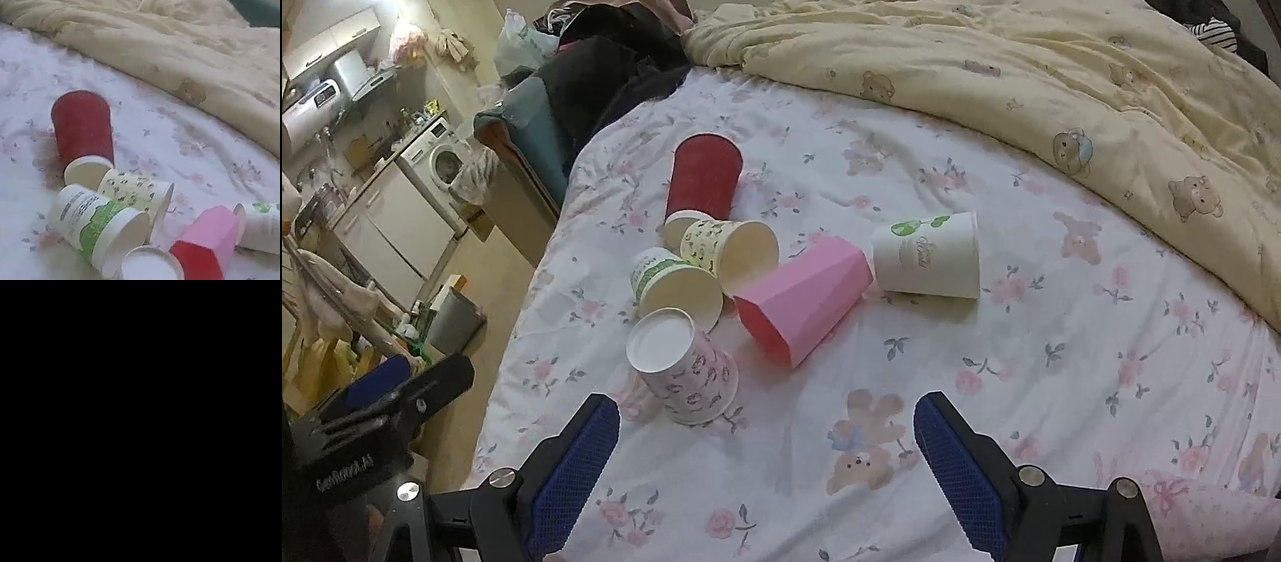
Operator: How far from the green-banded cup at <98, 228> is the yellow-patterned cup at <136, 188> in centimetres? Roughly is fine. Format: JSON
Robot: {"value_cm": 7}
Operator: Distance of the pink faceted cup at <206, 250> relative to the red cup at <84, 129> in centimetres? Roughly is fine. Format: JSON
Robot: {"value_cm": 21}
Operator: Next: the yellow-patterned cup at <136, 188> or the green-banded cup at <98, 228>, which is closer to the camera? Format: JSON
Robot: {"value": "green-banded cup"}
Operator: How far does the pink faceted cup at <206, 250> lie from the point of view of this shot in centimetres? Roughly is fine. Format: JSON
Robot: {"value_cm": 28}
